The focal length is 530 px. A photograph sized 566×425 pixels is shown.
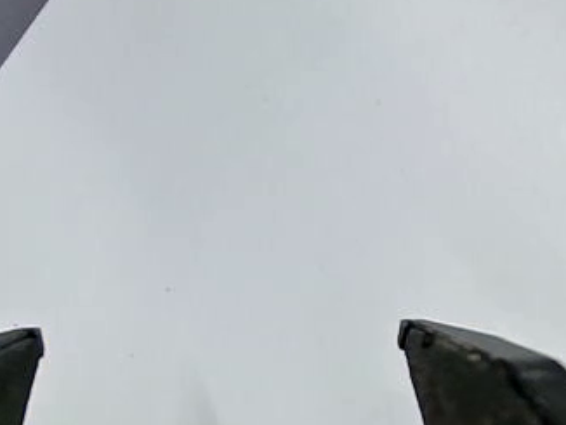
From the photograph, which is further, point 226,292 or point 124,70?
point 124,70

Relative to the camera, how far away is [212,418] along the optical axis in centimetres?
14.7

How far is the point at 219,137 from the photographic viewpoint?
18.6 cm

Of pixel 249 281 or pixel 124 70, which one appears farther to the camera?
pixel 124 70

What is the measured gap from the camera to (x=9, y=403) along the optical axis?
0.263 feet

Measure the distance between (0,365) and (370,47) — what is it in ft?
0.432

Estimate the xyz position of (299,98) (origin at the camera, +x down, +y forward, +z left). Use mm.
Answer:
(-35, 172, -5)

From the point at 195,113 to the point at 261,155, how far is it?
3.9 cm

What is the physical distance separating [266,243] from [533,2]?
9.0 centimetres

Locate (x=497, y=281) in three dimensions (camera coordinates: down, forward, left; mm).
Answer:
(16, 120, -47)

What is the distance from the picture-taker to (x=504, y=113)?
0.449ft

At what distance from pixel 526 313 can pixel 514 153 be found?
3.8 cm

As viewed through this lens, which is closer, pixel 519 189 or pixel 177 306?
pixel 519 189

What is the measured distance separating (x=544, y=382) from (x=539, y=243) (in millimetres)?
61

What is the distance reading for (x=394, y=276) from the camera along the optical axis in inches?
5.26

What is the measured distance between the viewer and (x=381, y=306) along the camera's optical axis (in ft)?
0.434

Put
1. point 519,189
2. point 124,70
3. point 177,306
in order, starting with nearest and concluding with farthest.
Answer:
point 519,189
point 177,306
point 124,70

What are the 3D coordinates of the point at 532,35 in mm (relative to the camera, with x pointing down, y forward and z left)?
(-42, 141, -59)

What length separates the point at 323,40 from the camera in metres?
0.174

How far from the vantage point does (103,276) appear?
0.195 m

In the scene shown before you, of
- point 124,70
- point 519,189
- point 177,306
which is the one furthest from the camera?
point 124,70

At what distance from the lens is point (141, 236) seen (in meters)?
0.191
